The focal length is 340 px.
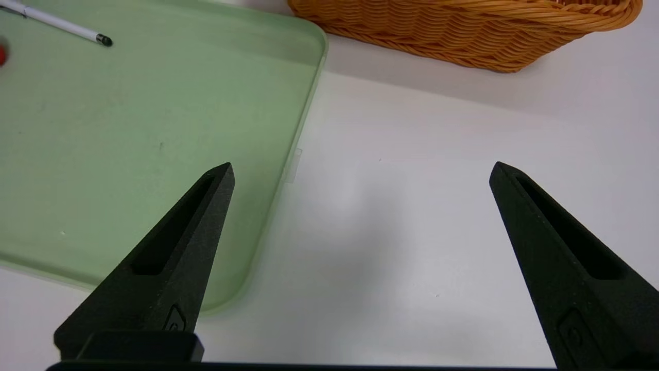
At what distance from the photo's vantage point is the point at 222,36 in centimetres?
31.7

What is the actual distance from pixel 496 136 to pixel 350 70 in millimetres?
140

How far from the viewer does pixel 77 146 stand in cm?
26.6

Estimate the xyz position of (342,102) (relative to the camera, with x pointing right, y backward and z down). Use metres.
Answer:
(0.009, -0.292, -0.074)

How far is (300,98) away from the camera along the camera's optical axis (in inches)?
11.43

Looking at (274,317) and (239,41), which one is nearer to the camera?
(274,317)

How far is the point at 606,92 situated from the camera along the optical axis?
304 mm

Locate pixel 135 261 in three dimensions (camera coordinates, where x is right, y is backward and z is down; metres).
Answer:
(-0.044, -0.073, 0.016)

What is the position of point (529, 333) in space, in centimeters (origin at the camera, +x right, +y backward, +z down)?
(13.1, -21.9, 9.6)

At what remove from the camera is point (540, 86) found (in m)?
0.305

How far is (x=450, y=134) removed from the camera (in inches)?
11.07

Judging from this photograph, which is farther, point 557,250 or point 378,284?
point 378,284

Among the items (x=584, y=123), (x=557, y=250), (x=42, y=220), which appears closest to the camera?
(x=557, y=250)

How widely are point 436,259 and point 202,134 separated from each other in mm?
207

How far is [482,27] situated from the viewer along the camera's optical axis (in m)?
0.255

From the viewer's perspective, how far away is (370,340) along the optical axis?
0.216m

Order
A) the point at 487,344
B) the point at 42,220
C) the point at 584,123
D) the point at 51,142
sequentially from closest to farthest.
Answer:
the point at 487,344 → the point at 42,220 → the point at 51,142 → the point at 584,123

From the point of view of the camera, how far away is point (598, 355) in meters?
0.064

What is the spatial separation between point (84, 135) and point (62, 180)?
40 millimetres

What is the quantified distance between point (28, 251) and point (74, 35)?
0.208 m

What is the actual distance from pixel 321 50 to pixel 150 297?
0.289 metres

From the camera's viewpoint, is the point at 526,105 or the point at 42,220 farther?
the point at 526,105

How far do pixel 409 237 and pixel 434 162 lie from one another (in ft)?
0.224
